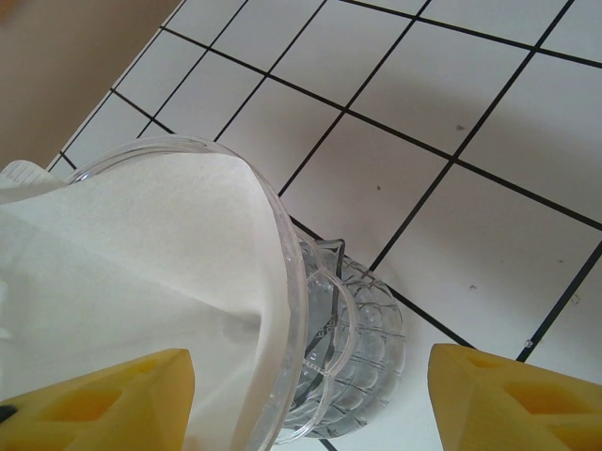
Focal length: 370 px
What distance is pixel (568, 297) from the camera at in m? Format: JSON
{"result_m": 0.206}
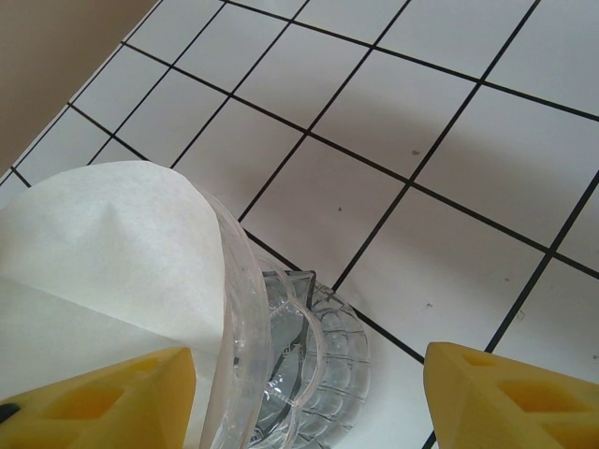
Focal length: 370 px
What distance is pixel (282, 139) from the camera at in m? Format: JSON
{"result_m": 0.323}
